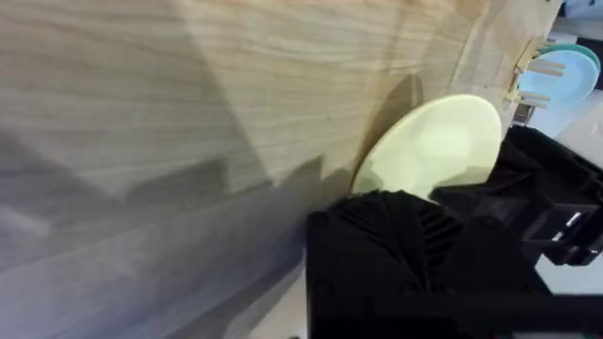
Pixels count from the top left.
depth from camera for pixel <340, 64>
~13.7 cm.

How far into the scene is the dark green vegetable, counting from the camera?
Not visible.

